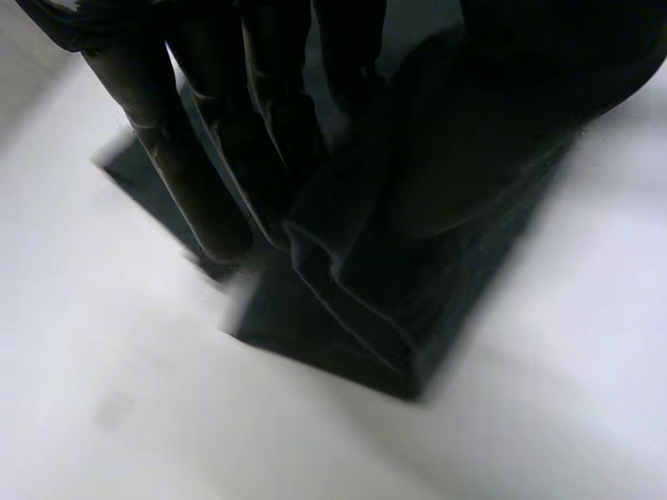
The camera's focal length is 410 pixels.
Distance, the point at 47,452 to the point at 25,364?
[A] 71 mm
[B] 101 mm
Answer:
[B] 101 mm
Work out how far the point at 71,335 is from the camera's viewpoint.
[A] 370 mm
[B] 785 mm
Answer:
[A] 370 mm
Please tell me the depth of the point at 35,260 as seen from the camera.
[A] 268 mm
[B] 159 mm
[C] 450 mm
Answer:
[C] 450 mm
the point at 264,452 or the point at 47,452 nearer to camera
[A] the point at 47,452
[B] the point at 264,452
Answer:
[B] the point at 264,452
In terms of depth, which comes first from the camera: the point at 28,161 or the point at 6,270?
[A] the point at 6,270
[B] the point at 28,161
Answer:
[A] the point at 6,270
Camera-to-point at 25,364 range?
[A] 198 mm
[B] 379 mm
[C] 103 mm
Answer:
[B] 379 mm
